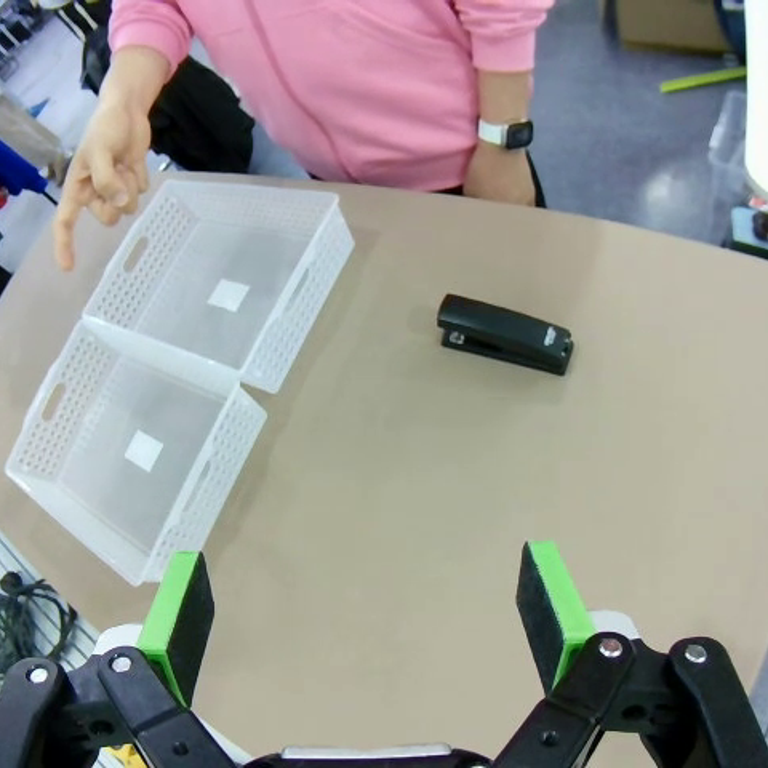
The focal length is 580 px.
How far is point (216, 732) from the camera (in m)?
0.47
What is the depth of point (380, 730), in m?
0.42
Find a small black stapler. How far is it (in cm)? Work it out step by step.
Position in the image: (480, 328)
Edges: (437, 317), (572, 351)
Size in pixels = √((572 − 437)² + (351 − 317)²) = 139 px
Real size ≈ 11.8 cm
Depth = focal length × real size / size in pixels = 580 × 11.8 / 139 = 49.2 cm
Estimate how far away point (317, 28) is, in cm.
50.5
